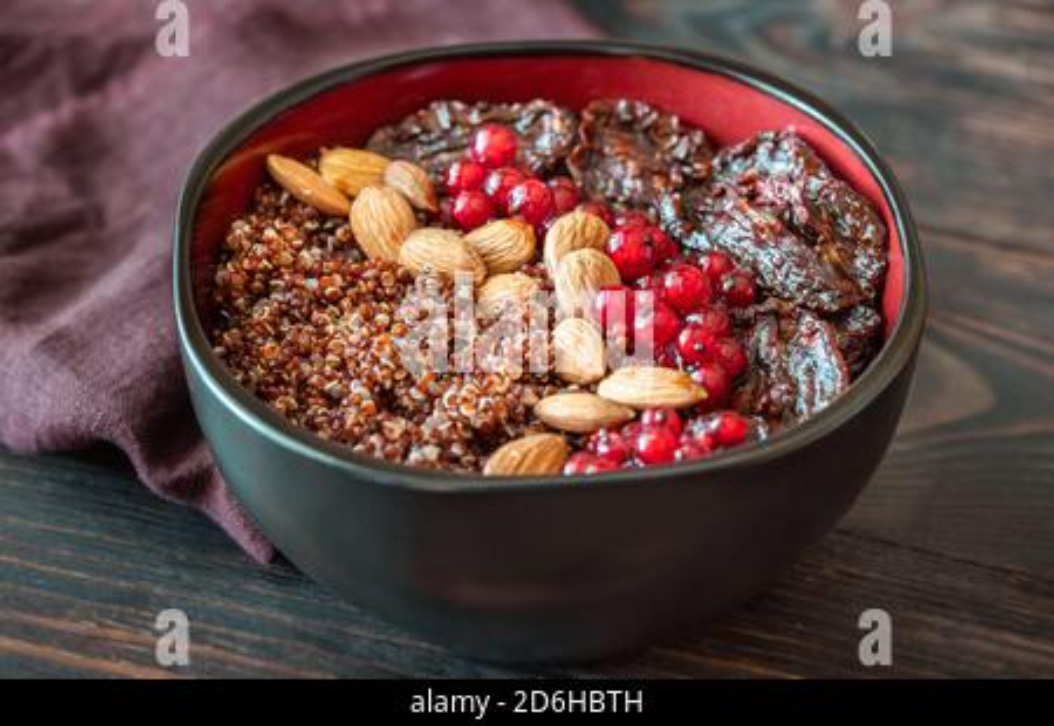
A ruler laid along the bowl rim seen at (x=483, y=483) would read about 15 centimetres.
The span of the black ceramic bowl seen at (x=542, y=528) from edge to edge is 15 centimetres.
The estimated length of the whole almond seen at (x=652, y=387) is 2 centimetres.
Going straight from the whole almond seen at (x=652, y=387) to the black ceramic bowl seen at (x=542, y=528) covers 6 centimetres.
